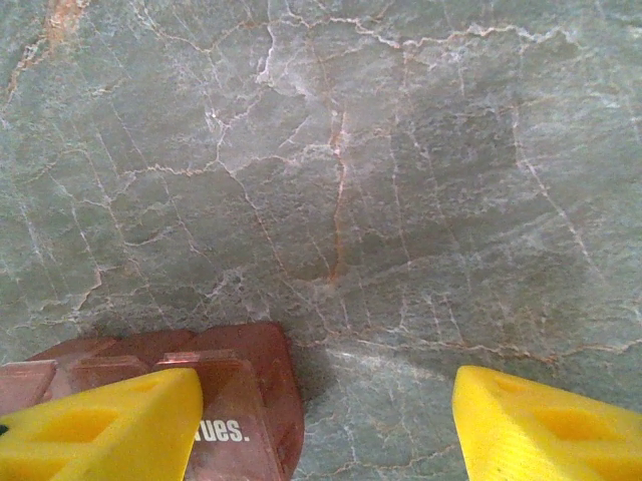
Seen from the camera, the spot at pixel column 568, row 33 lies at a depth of 0.075 metres.
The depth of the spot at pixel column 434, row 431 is 0.102 metres.
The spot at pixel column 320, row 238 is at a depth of 0.099 metres.
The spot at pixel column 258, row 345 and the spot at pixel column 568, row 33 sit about 0.094 metres from each other.
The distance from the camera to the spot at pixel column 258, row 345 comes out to 0.097 metres.
